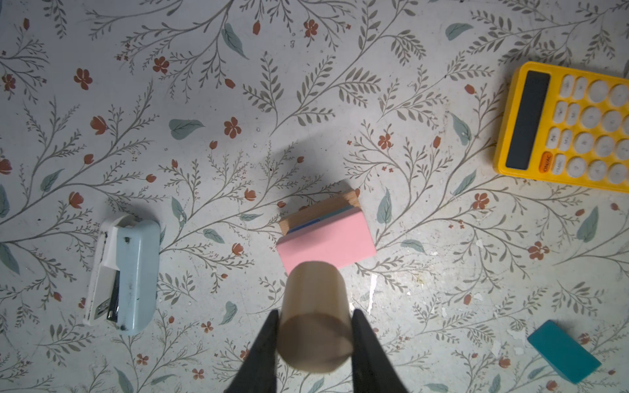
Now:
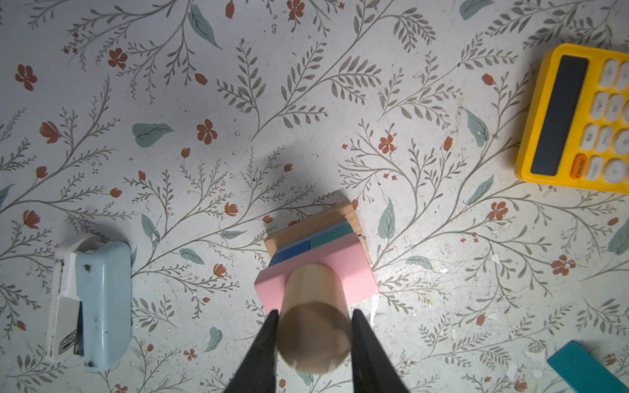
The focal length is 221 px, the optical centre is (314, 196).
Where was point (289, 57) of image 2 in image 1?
[304, 67]
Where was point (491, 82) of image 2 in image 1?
[473, 91]
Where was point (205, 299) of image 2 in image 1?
[223, 275]
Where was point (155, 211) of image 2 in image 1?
[183, 195]
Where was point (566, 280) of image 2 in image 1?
[541, 264]
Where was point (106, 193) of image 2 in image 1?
[142, 178]
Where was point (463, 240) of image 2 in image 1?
[451, 226]
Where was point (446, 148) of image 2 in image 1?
[435, 146]
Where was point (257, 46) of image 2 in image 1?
[277, 58]
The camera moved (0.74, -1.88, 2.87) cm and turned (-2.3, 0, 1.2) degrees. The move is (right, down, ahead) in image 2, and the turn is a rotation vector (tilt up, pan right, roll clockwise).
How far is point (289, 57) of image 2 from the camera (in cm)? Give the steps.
In image 1: (304, 67)
Lens distortion: small, but non-square pixels can throw off triangulation
Depth by eye ≈ 16.5 cm
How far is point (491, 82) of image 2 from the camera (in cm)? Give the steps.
In image 1: (473, 91)
Lens distortion: small
Without the rotation = (473, 91) rotated by (2.3, 0, -1.2) degrees = (474, 76)
Parallax in x = 474 - 491 = -17 px
Pixels from centre = 474 - 314 = 160 px
Depth = (focal length * move right - pixels from centre * move ahead) / parallax = (221 * 0.74 - 160 * 2.87) / (-17) = (163.54 - 459.2) / (-17) = -295.66 / (-17) = 17.4 cm
